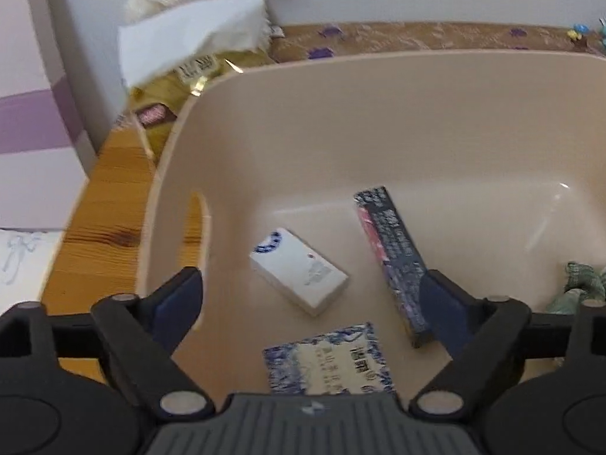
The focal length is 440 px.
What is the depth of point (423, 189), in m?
0.320
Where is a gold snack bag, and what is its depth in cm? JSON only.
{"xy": [178, 87], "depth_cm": 33.8}
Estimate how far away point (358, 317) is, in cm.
25.9
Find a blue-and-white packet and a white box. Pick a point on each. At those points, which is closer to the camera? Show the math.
Blue-and-white packet: at (330, 360), depth: about 21.8 cm
White box: at (299, 272), depth: about 27.2 cm
Depths: 21.8 < 27.2
Answer: blue-and-white packet
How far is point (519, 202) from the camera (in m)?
0.311
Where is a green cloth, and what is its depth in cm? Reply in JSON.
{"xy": [594, 287], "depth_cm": 22.3}
